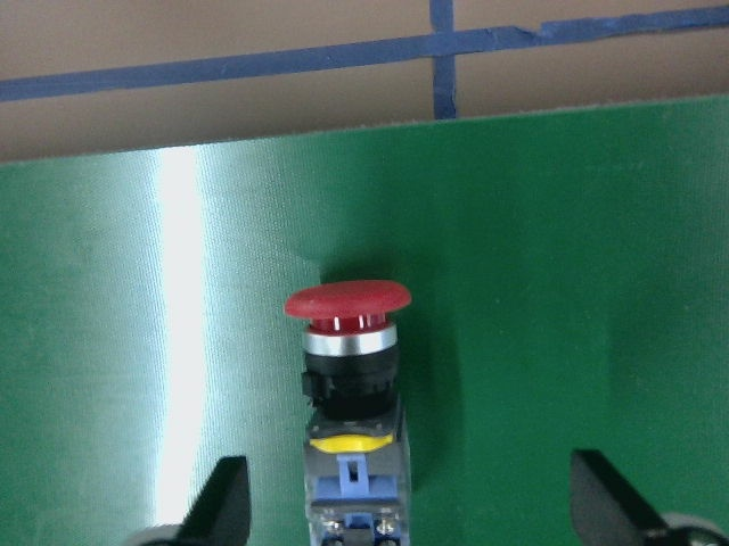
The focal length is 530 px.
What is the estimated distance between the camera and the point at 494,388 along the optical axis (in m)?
0.18

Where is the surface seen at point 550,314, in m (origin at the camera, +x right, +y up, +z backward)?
(0.060, -0.014, -0.174)

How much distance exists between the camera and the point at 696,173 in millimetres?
163

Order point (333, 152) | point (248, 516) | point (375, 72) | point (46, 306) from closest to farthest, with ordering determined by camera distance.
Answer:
point (248, 516)
point (333, 152)
point (46, 306)
point (375, 72)

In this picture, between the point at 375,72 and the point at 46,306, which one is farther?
the point at 375,72

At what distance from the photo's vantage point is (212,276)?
0.18 meters

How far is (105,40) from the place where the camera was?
246mm

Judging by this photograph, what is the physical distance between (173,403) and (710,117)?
20.1cm

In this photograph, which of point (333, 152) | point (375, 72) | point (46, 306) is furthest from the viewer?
point (375, 72)

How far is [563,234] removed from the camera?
170mm

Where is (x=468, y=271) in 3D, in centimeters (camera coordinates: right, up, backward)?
(3.4, 0.1, -17.5)

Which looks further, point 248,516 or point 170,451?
point 170,451

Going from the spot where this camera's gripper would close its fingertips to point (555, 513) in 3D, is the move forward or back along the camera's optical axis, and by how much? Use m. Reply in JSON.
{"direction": "forward", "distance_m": 0.020}

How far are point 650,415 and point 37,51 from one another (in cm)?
30.3

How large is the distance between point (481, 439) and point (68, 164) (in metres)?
0.17

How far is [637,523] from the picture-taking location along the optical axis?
0.11m

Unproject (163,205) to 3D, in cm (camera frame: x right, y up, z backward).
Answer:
(-7.0, 2.3, -18.1)

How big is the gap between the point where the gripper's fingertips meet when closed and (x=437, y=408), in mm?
28

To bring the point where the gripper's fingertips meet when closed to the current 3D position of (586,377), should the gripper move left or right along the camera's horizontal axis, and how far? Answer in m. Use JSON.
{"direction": "right", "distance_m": 0.061}

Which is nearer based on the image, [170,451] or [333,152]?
[333,152]

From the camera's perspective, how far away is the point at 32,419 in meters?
0.20

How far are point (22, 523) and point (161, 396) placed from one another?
80 mm

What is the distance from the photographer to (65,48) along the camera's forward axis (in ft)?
0.82

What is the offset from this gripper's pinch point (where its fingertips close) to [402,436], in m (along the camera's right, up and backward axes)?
(-0.001, 0.007, -0.005)

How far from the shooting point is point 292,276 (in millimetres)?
181

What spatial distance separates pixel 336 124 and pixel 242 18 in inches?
2.51

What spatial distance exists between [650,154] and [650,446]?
95 mm
